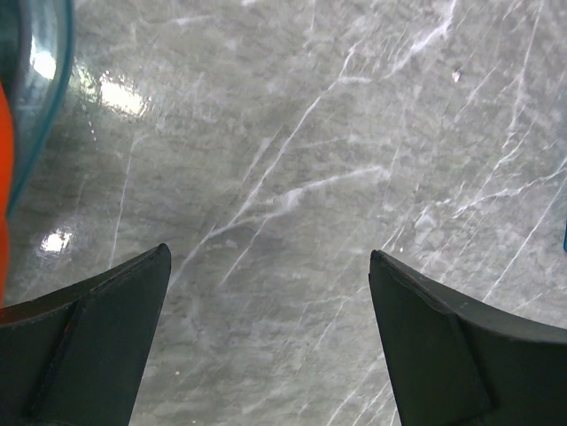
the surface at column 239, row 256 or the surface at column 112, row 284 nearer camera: the surface at column 112, row 284
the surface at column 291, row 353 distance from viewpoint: 11.0 inches
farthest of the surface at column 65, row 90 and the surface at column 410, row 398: the surface at column 65, row 90
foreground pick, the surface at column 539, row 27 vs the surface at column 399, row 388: the surface at column 399, row 388
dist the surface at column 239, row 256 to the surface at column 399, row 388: 6.1 inches
